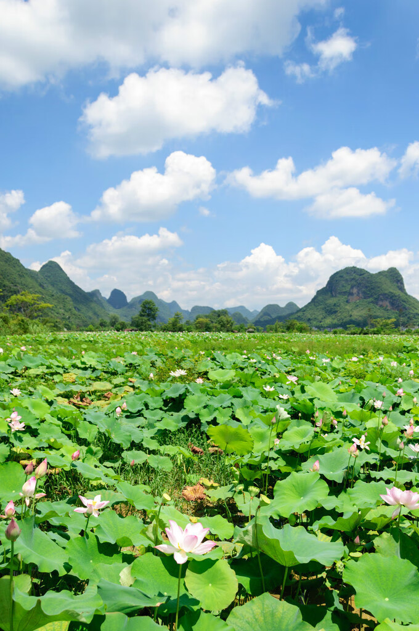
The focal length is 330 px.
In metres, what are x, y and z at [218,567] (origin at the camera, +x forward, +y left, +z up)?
(1.30, -0.03, -0.98)

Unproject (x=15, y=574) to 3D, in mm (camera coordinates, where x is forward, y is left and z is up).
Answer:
(1394, 813, -1086)

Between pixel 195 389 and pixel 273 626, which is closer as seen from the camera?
pixel 273 626

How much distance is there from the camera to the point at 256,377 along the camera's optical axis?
16.2 feet

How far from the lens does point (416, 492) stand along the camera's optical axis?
1.98 m

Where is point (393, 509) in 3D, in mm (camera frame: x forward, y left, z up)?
(1621, -897, -948)

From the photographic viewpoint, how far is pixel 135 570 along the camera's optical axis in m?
1.22

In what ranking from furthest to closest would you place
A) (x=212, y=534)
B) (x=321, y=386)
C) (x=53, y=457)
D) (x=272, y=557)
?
(x=321, y=386) > (x=53, y=457) > (x=212, y=534) > (x=272, y=557)

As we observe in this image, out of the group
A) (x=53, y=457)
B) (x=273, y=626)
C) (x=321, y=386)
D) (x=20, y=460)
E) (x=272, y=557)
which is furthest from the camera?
(x=321, y=386)

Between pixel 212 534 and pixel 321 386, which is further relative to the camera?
pixel 321 386

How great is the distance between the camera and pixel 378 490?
6.04 feet

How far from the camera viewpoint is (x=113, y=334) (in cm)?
1780

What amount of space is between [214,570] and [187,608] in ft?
0.53

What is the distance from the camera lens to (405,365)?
6230 millimetres

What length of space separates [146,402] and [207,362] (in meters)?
1.93

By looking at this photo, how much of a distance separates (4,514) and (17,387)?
127 inches

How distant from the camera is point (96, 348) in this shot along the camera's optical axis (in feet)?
28.4

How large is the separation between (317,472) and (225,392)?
220cm

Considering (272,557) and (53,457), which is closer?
(272,557)

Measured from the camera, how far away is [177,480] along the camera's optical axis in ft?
8.61

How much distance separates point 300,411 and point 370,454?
1.23 m

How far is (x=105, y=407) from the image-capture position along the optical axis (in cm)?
414

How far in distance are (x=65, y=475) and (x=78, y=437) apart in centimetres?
78
